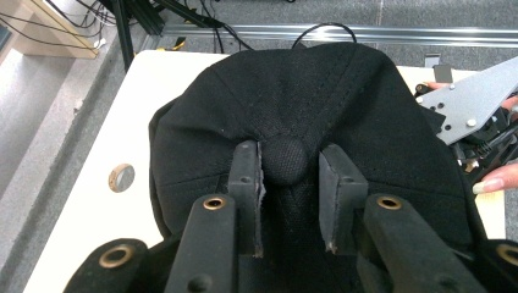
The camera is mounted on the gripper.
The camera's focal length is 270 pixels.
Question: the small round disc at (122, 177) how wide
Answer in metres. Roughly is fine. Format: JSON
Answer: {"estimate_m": 0.05}

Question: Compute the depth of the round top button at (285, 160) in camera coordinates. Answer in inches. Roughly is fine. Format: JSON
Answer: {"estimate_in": 4}

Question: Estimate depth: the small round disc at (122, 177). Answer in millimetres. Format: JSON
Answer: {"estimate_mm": 434}

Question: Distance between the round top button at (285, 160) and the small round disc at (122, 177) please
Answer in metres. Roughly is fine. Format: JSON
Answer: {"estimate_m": 0.42}

